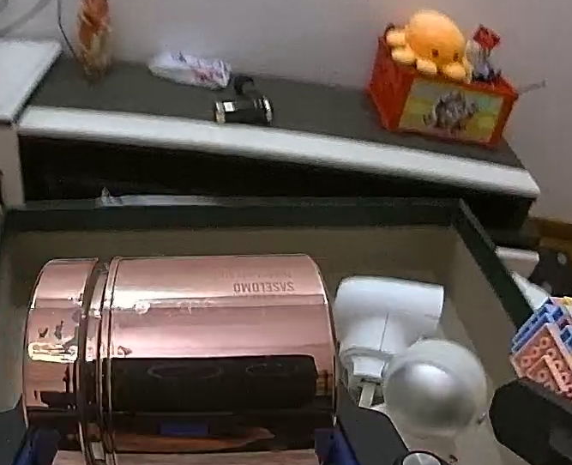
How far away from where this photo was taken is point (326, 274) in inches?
12.78

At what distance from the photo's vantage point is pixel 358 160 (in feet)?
3.490

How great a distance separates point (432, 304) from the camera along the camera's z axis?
25.3cm

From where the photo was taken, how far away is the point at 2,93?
0.961 m

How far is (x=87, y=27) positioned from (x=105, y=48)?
0.236ft

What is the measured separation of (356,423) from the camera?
0.313 ft

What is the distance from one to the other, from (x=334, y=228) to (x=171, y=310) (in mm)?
229

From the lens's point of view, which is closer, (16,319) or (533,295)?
(16,319)

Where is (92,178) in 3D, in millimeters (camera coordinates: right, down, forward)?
(-396, -112, 1031)

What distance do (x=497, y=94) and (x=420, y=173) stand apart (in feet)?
1.016

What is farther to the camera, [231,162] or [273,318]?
[231,162]

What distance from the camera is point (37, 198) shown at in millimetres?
1054

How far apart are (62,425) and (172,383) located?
0.066 ft

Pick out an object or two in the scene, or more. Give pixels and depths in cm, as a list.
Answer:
- shallow dark-rimmed tray (482, 249): 31.0 cm
- shiny rose-gold metal canister (183, 365): 8.3 cm

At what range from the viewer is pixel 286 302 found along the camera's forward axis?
0.301 ft

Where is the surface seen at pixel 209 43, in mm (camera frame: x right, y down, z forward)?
(-178, -471, 1249)

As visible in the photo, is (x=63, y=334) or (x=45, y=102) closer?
(x=63, y=334)

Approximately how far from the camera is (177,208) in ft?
0.906
